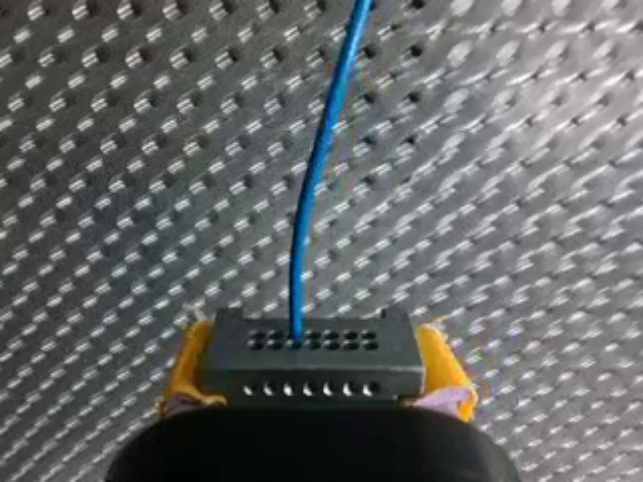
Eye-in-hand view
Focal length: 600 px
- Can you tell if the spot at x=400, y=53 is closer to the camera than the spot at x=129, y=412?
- yep
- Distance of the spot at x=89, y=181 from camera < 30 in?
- yep
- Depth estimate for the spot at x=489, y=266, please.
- 12.1 in
